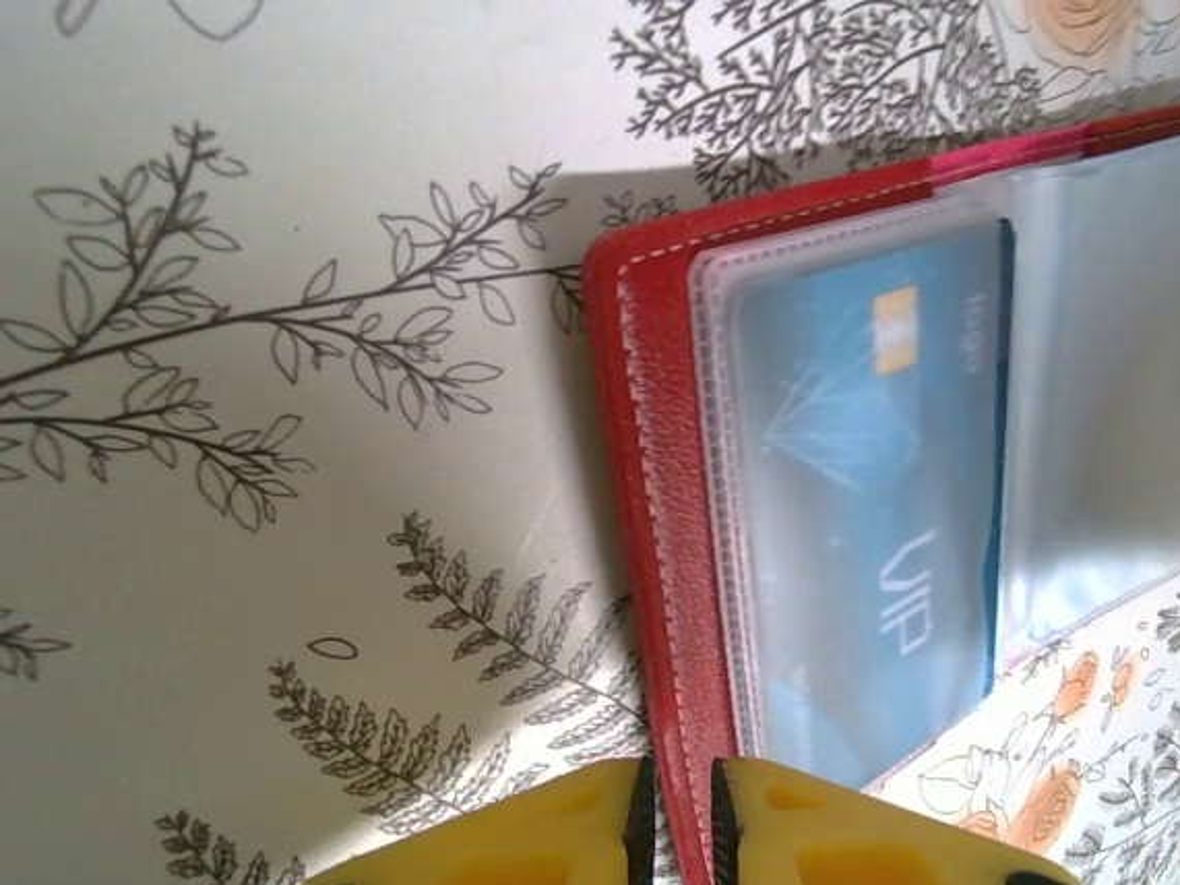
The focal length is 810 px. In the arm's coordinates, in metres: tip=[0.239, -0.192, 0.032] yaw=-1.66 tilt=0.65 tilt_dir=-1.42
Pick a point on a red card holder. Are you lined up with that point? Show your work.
Red card holder: at (635, 273)
Going straight down, the gripper lands at: (591, 713)
Error right in the image: about 0.003 m
Error up in the image: about 0.058 m
Image right, in the arm's axes = (cos(yaw), sin(yaw)) = (cos(-1.66), sin(-1.66)) = (-0.089, -0.996)
Image up, in the arm's axes = (-sin(yaw), cos(yaw)) = (0.996, -0.089)
Move = error right * image right + error up * image up = 0.003 * (-0.089, -0.996) + 0.058 * (0.996, -0.089) = (0.058, -0.008) m
Goal = tip + move = (0.239, -0.192) + (0.058, -0.008) = (0.297, -0.200) m
Distance to move = sqrt(0.058^2 + (-0.008)^2) = 0.059 m
Lined up (within 0.02 m)? 0.059 >= 0.02, so no
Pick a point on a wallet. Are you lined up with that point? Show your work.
Wallet: at (906, 391)
Going straight down, the gripper lands at: (591, 713)
Error right in the image: about 0.046 m
Error up in the image: about 0.041 m
Image right, in the arm's axes = (cos(yaw), sin(yaw)) = (cos(-1.66), sin(-1.66)) = (-0.089, -0.996)
Image up, in the arm's axes = (-sin(yaw), cos(yaw)) = (0.996, -0.089)
Move = error right * image right + error up * image up = 0.046 * (-0.089, -0.996) + 0.041 * (0.996, -0.089) = (0.037, -0.049) m
Goal = tip + move = (0.239, -0.192) + (0.037, -0.049) = (0.276, -0.241) m
Distance to move = sqrt(0.037^2 + (-0.049)^2) = 0.061 m
Lined up (within 0.02 m)? 0.061 >= 0.02, so no
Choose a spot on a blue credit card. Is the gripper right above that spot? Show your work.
Blue credit card: at (871, 360)
Going straight down, the gripper lands at: (591, 713)
Error right in the image: about 0.038 m
Error up in the image: about 0.046 m
Image right, in the arm's axes = (cos(yaw), sin(yaw)) = (cos(-1.66), sin(-1.66)) = (-0.089, -0.996)
Image up, in the arm's axes = (-sin(yaw), cos(yaw)) = (0.996, -0.089)
Move = error right * image right + error up * image up = 0.038 * (-0.089, -0.996) + 0.046 * (0.996, -0.089) = (0.042, -0.042) m
Goal = tip + move = (0.239, -0.192) + (0.042, -0.042) = (0.281, -0.234) m
Distance to move = sqrt(0.042^2 + (-0.042)^2) = 0.059 m
Lined up (within 0.02 m)? 0.059 >= 0.02, so no
